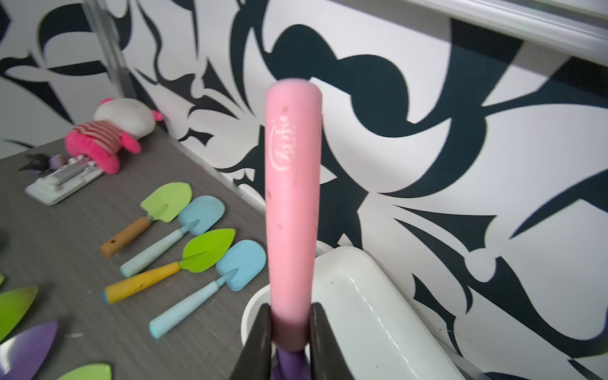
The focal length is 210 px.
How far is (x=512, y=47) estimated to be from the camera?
180 millimetres

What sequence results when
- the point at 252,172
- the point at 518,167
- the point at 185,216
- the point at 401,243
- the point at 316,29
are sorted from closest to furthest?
the point at 518,167, the point at 316,29, the point at 401,243, the point at 185,216, the point at 252,172

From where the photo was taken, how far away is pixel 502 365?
13.62 inches

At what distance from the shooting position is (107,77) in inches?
22.93

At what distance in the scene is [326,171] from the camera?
0.372 m

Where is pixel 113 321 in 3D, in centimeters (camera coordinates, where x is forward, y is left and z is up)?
(32.0, 27.0, -18.3)

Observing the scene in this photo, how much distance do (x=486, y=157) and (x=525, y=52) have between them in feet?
0.303

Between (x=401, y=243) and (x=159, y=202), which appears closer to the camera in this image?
(x=401, y=243)

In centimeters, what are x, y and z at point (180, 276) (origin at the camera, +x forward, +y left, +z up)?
(37.5, 19.7, -14.0)

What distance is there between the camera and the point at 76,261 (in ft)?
1.188

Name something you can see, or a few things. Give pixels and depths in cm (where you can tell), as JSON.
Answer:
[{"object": "pink plush toy", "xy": [112, 131], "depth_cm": 47.2}, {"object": "shovel", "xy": [292, 197]}]

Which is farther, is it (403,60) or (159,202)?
(159,202)

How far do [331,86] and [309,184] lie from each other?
0.259 m

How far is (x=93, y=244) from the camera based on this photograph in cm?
38.4

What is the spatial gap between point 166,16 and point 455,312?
0.707m

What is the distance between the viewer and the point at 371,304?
14.42 inches

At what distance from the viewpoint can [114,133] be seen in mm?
474

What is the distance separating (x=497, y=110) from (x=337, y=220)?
26.7 cm
